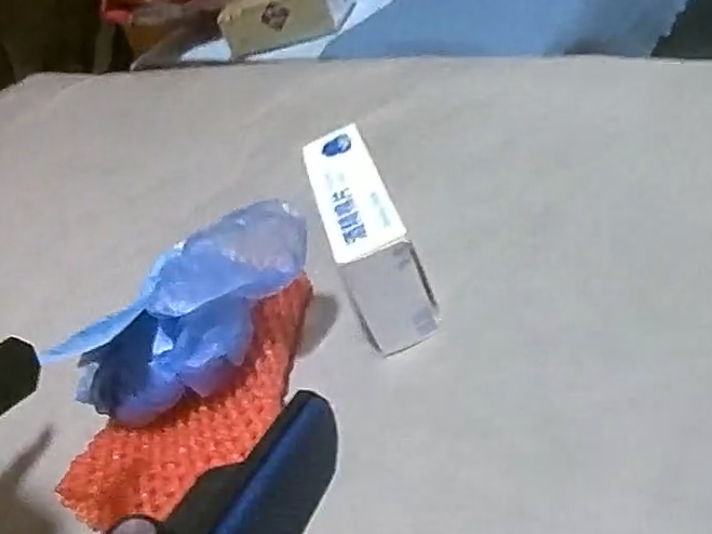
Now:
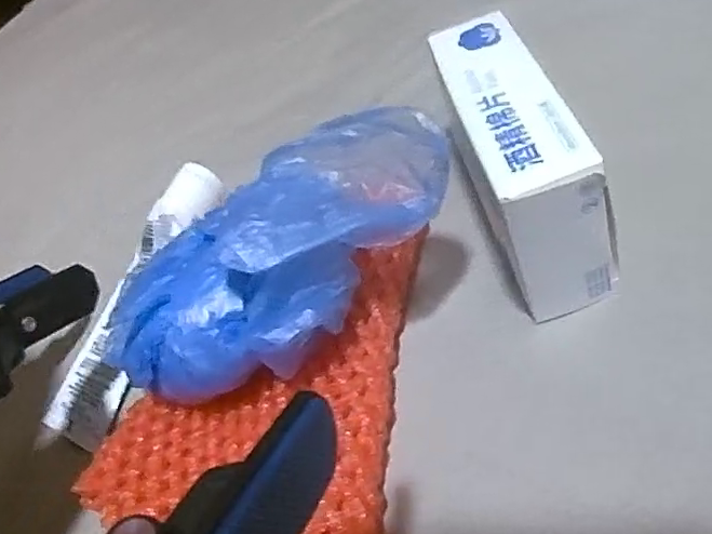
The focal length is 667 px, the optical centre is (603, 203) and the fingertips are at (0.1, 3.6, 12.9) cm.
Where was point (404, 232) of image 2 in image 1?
[278, 288]
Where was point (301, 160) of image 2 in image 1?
[210, 242]
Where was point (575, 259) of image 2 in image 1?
[402, 306]
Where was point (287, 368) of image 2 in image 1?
[205, 389]
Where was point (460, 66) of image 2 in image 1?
[321, 169]
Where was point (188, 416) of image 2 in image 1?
[139, 436]
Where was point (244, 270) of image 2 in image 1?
[172, 315]
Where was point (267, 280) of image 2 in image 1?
[187, 322]
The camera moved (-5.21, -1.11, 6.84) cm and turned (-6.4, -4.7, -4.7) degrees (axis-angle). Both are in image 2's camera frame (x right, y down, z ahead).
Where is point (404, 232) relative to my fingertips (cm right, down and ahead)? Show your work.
In image 1: (278, 288)
Lens distortion: too large to triangulate
Depth ≈ 17.9 cm
Right of the camera ≈ -5.5 cm
Down from the camera ≈ 0.8 cm
Offset = (right, down, depth) - fingertips = (-5.5, 0.8, 17.9) - (0.1, 3.6, 12.9) = (-5.6, -2.8, 5.0) cm
Is that point where the fingertips would close? no
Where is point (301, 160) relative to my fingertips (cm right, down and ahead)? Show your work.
In image 1: (210, 242)
Lens distortion: too large to triangulate
Depth ≈ 17.8 cm
Right of the camera ≈ -8.7 cm
Down from the camera ≈ -1.2 cm
Offset = (right, down, depth) - fingertips = (-8.7, -1.2, 17.8) - (0.1, 3.6, 12.9) = (-8.8, -4.8, 4.9) cm
Is that point where the fingertips would close? no
